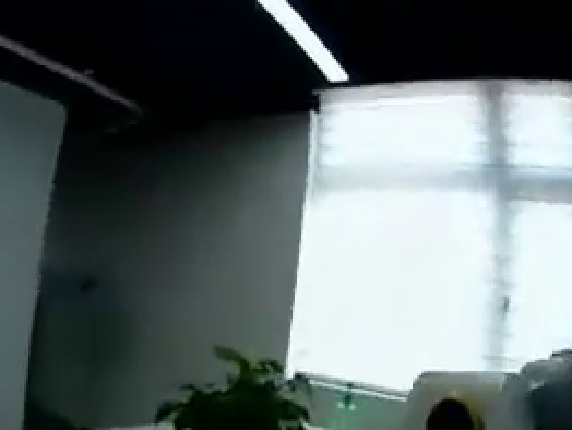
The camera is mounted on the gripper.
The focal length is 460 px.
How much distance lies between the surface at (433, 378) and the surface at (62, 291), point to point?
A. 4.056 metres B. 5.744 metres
A
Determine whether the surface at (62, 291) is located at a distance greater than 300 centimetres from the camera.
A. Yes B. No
A
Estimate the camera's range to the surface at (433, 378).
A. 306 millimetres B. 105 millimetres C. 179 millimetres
C
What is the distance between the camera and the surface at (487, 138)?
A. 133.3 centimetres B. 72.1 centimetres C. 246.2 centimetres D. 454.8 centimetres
C
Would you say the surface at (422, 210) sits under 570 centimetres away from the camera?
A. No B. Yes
B
